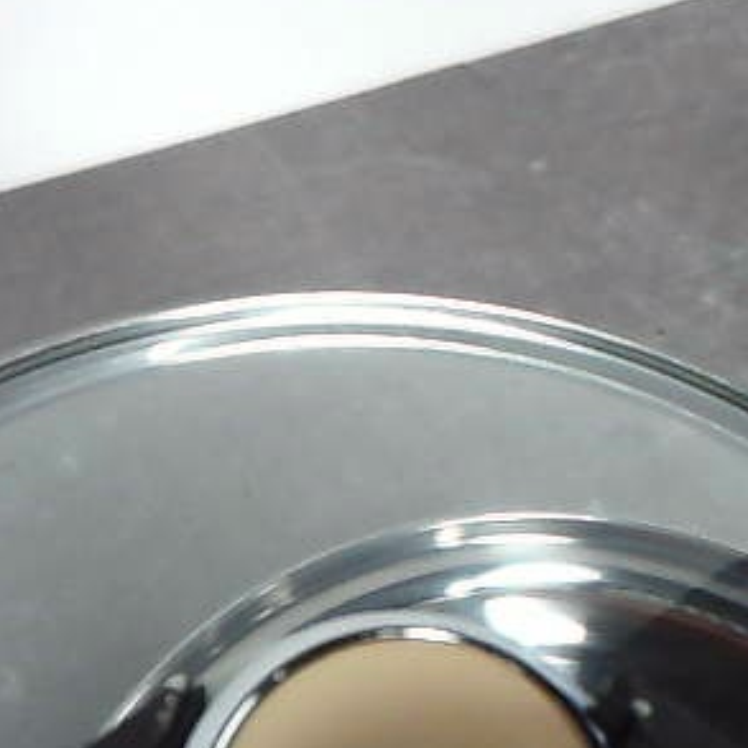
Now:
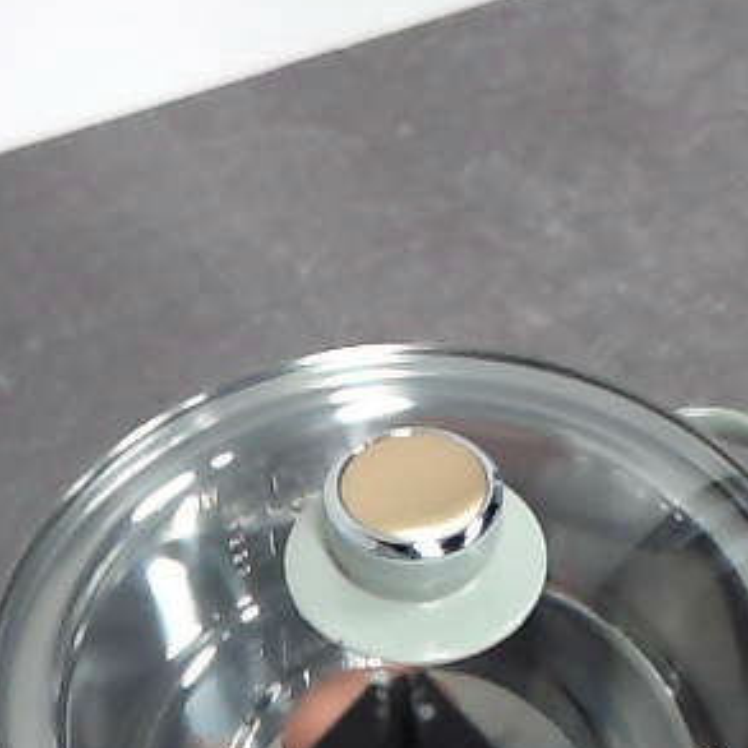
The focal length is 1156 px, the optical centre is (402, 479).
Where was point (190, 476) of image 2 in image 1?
hidden
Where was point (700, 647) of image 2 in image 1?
out of view
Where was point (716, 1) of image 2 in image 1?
out of view
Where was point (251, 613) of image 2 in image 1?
out of view
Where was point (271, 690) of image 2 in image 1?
out of view
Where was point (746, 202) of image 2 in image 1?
out of view
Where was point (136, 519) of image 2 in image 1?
out of view
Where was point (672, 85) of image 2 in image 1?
out of view
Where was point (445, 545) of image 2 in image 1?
out of view
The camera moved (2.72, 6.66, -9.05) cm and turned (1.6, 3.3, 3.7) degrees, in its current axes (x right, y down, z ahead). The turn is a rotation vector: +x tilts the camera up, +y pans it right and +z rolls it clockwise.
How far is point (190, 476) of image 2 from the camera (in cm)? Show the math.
In image 1: hidden, so can't triangulate
Depth by eye ~ 38.3 cm
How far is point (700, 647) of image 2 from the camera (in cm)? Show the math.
In image 1: out of view, so can't triangulate
Depth by eye ~ 38.7 cm
